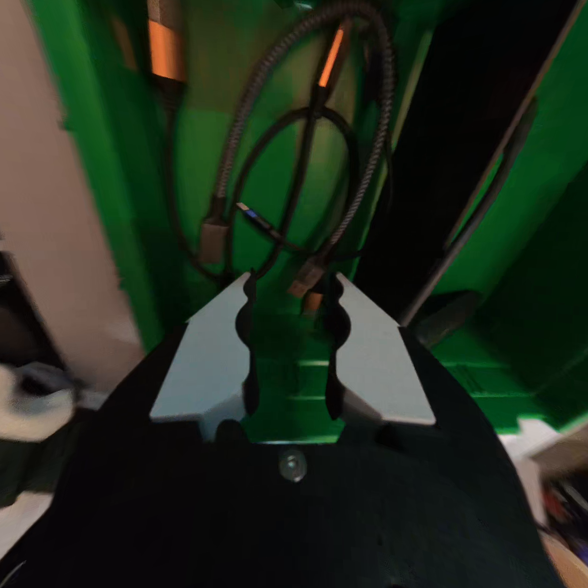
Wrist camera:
The range from the camera to the surface at (73, 36) is seventy-nine millimetres.
Given the surface at (115, 157) and the surface at (398, 418), the farther one from the lens is the surface at (115, 157).
The surface at (29, 435) is at a depth of one hundred ninety millimetres.
The surface at (345, 332) appears at a camera distance of one hundred one millimetres.
Judging by eye, the surface at (411, 422) is sixty-two millimetres from the camera.
Along the camera's viewing axis, the surface at (435, 234) is one hundred five millimetres out.
